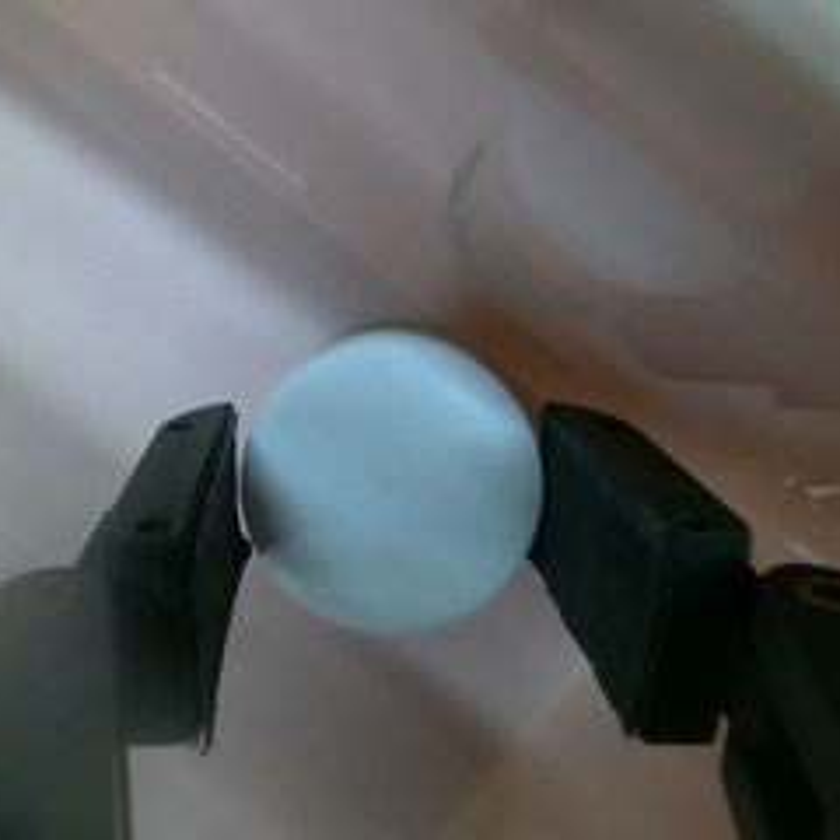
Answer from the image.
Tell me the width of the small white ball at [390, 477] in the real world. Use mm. 35 mm
